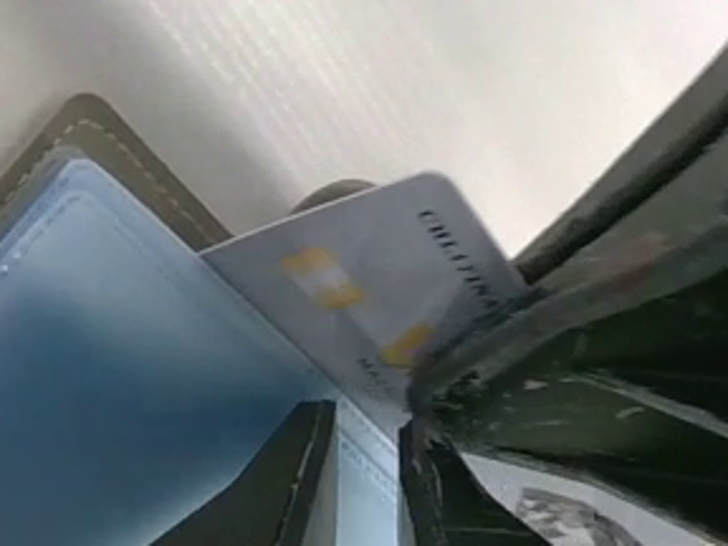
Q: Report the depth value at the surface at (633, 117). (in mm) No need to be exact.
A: 247 millimeters.
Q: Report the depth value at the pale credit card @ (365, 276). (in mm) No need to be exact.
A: 135 millimeters.
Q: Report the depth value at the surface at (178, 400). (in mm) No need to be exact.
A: 142 millimeters.
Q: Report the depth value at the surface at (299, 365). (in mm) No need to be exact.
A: 154 millimeters.
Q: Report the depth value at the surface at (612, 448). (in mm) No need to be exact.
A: 132 millimeters.
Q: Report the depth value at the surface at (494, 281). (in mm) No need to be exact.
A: 128 millimeters.
